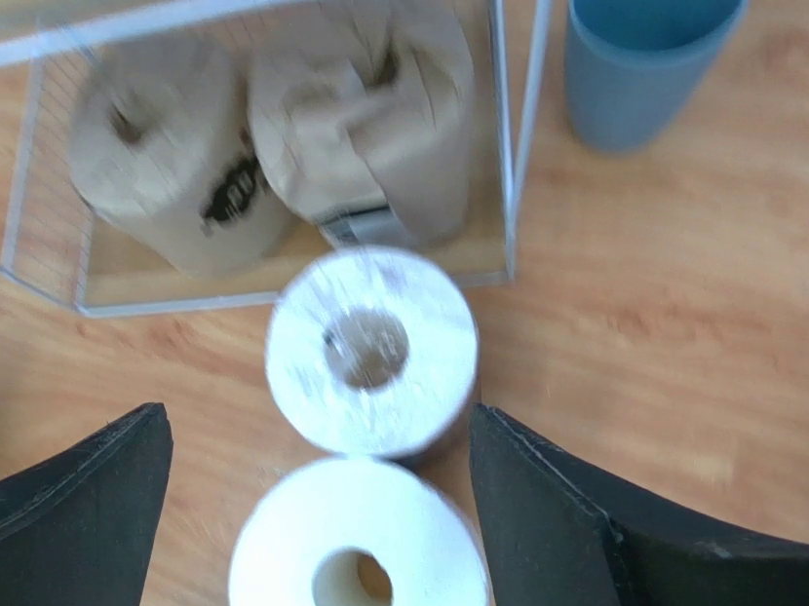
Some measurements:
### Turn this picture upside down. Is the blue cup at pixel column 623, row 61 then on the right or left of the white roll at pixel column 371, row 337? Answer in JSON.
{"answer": "left"}

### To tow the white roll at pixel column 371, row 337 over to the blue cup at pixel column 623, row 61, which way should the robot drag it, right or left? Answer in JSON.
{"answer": "right"}

